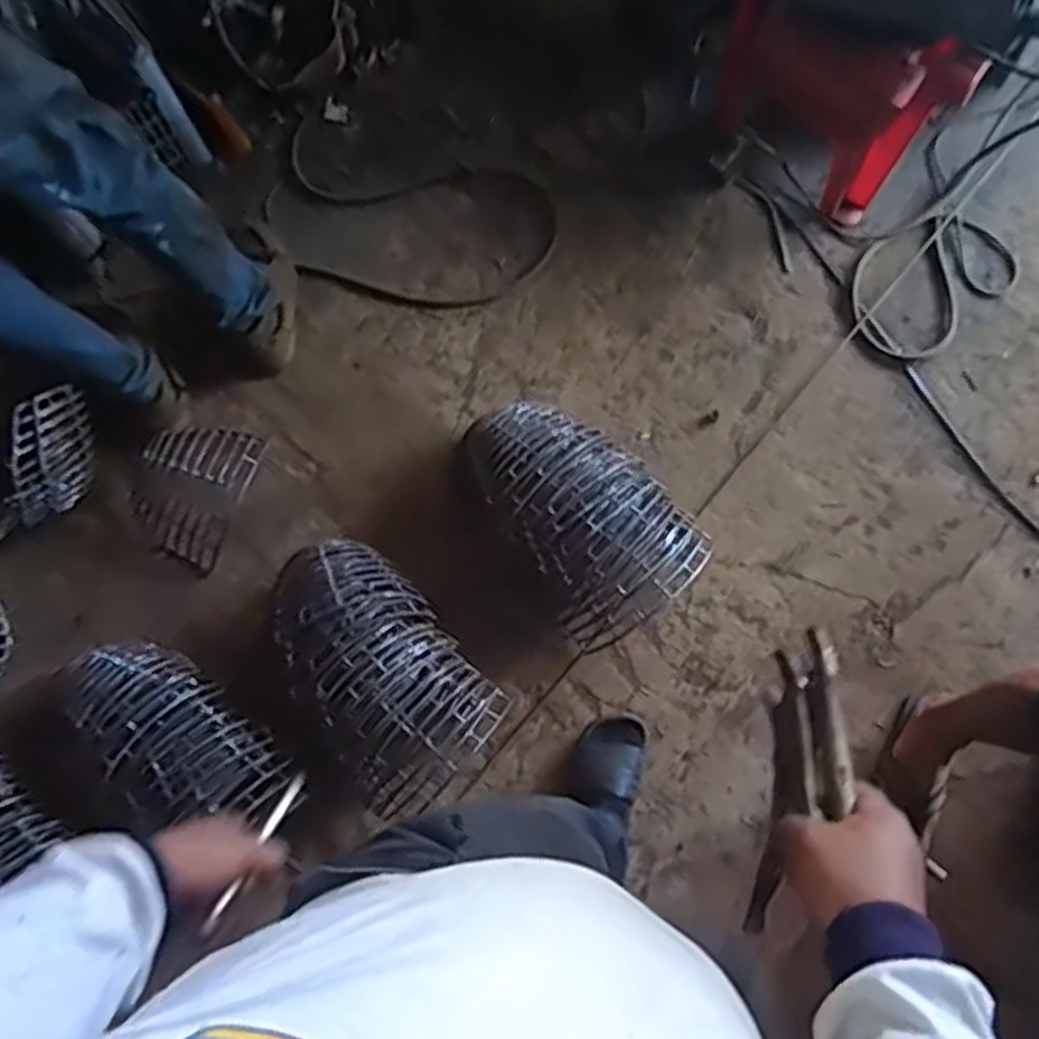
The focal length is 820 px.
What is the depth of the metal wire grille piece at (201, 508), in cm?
139.7
